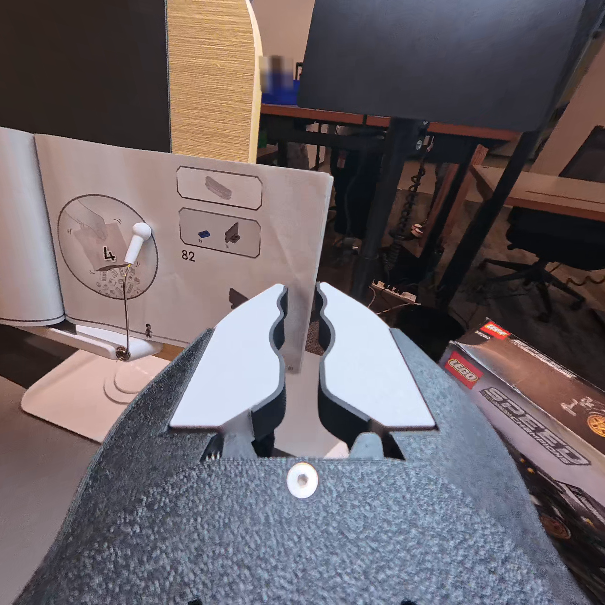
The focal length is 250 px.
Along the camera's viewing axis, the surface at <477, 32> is 16.2 centimeters out.
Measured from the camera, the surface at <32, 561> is 20.7 centimeters away.
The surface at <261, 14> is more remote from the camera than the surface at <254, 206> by 307.3 centimeters.
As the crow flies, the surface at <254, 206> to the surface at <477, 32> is 18.4 centimeters.
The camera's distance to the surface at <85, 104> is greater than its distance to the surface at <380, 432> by 7.9 centimeters.
